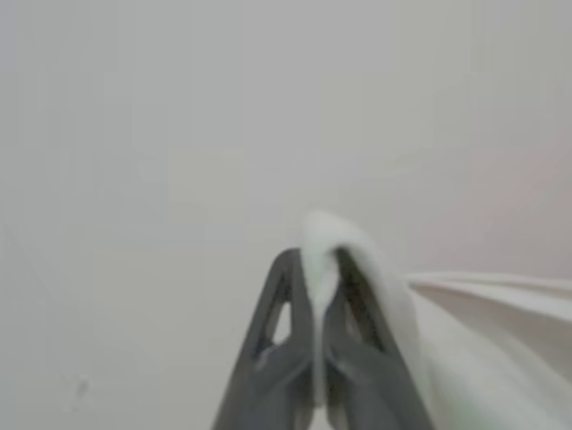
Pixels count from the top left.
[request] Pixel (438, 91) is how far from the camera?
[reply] 33.6 cm
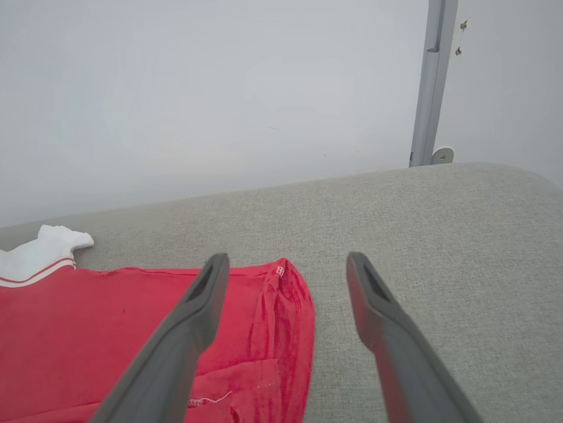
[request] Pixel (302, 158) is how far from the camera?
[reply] 55.8 cm
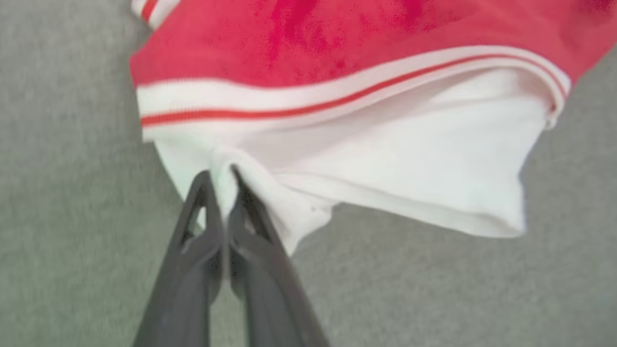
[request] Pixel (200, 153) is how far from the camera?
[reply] 13.2 cm
